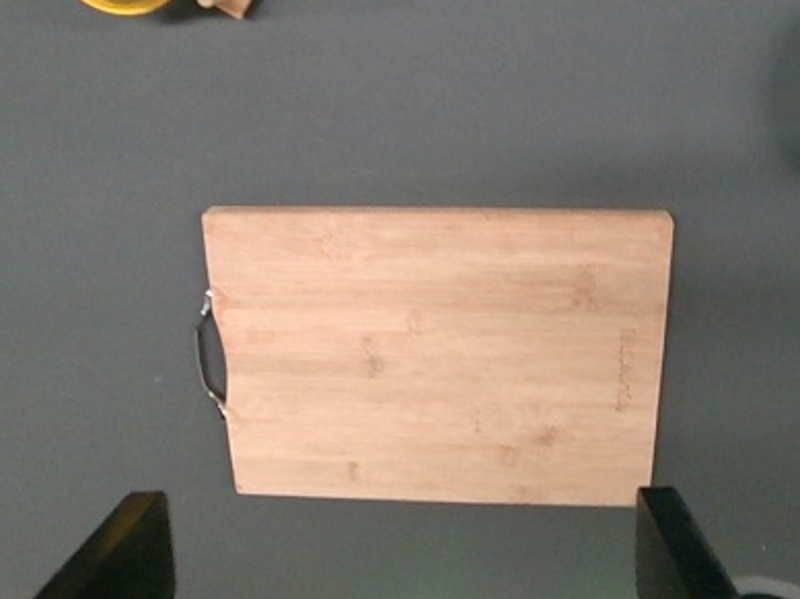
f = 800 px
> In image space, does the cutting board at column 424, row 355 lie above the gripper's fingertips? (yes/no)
Yes.
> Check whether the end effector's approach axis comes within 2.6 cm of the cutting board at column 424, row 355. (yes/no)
No
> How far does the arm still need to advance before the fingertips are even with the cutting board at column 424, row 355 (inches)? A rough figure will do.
That'd be 17 in.
